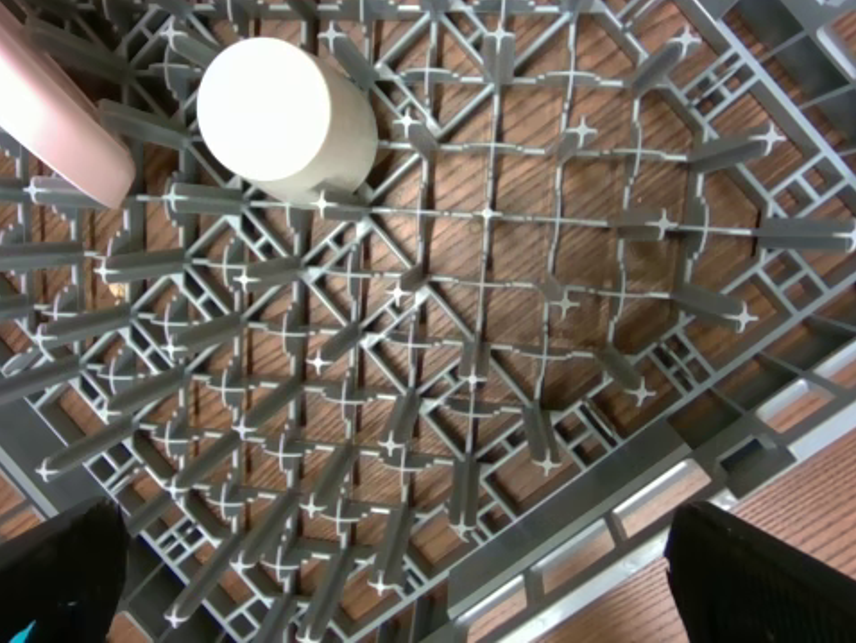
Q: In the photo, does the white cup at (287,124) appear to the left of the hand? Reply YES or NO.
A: YES
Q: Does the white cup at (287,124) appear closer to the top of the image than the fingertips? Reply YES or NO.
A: YES
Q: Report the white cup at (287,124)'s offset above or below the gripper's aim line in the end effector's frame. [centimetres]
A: 4.5 centimetres up
